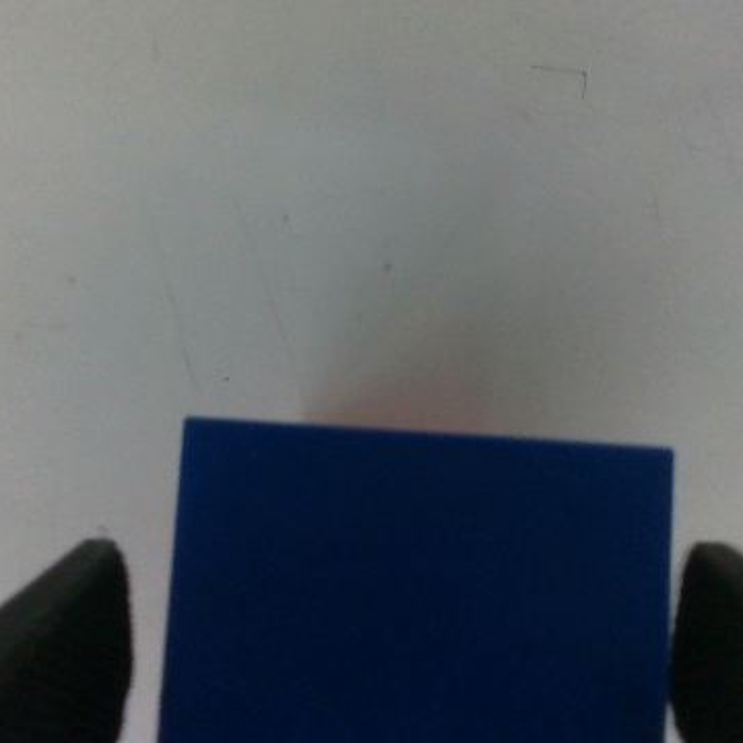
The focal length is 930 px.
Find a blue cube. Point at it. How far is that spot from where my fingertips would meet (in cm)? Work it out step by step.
Where the fingertips would meet: pixel (388, 628), depth ≈ 11.9 cm
Blue cube: pixel (417, 589), depth ≈ 11.0 cm
Forward = object depth − fingertip depth = 11.0 − 11.9 = -0.9 cm
Right of the fingertips ≈ 0.3 cm
Down from the fingertips ≈ -0.7 cm
Distance = √(forward² + right² + down²) = √((-0.9)² + 0.3² + (-0.7)²) = 1.2 cm
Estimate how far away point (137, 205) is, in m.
0.243
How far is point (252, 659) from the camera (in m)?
0.109
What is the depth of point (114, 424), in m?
0.237
